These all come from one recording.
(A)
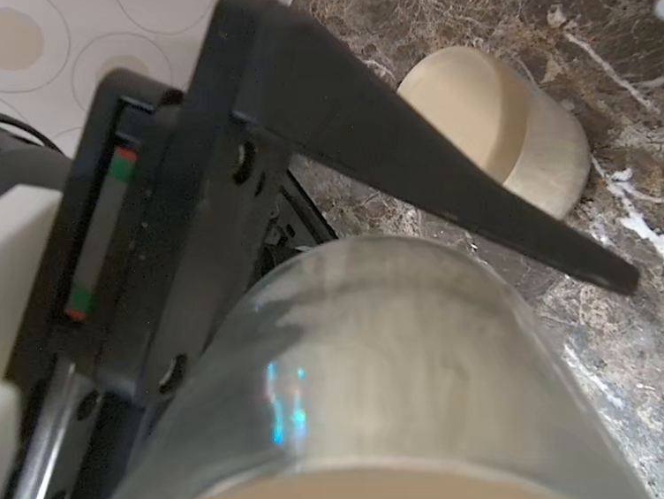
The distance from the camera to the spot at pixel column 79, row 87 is 65.5cm.
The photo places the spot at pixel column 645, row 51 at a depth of 34.7cm.
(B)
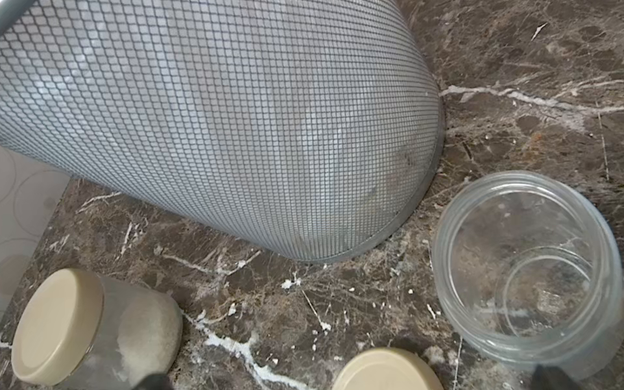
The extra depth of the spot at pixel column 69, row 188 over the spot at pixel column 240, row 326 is 31.9cm.
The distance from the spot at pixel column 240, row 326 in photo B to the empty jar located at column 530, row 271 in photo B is 25.3cm.
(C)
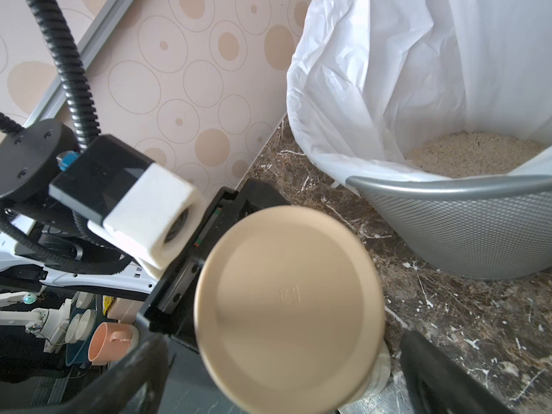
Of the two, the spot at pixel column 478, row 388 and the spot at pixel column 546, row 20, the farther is the spot at pixel column 546, row 20.
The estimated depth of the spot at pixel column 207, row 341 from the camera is 9.5cm.
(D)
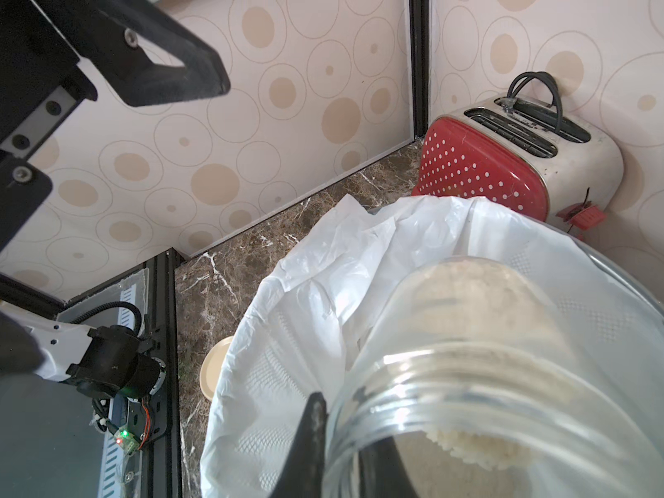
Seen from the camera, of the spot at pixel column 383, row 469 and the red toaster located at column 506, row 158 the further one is the red toaster located at column 506, row 158.
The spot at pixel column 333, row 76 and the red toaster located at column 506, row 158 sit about 42.3cm from each other.
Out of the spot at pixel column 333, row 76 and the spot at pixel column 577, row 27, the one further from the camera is the spot at pixel column 333, row 76.
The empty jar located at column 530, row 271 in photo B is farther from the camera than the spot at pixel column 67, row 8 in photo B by 12.7cm.
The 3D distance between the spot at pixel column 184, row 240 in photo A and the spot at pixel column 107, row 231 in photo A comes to 1.5cm.
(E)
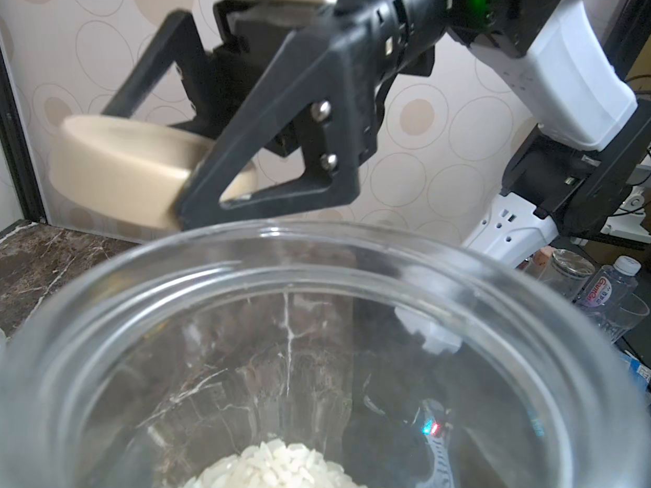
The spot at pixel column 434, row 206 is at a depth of 71.8cm.
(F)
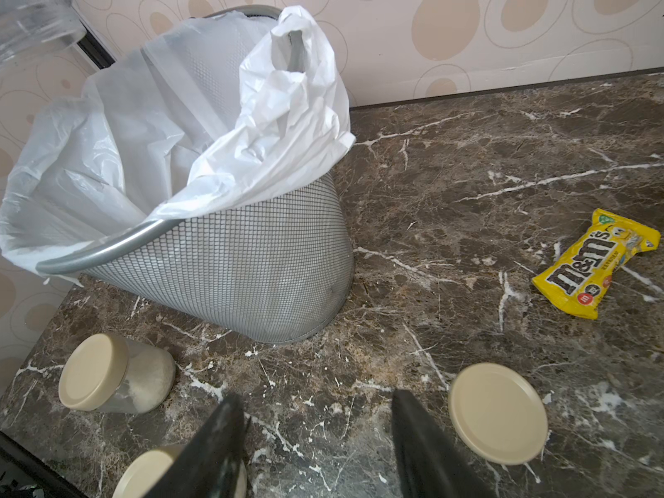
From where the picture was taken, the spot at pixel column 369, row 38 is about 52.0cm away.
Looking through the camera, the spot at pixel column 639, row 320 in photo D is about 14.6cm away.
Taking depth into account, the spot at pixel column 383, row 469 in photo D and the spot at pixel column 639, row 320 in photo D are 17.8cm apart.
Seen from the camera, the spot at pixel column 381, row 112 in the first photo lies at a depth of 10.2cm.
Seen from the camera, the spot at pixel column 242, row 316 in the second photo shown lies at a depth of 41.6cm.
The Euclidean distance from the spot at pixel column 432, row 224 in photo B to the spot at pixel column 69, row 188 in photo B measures 62.0cm.
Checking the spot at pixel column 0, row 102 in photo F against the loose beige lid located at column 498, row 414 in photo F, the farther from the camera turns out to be the spot at pixel column 0, row 102 in photo F.
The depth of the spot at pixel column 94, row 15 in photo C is 48.5cm.
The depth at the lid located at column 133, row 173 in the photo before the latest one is 11.3cm.
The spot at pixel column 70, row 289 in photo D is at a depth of 69.8cm.
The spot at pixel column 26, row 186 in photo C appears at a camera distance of 13.8cm.
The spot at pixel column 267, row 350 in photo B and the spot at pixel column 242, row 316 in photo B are 4.4cm apart.
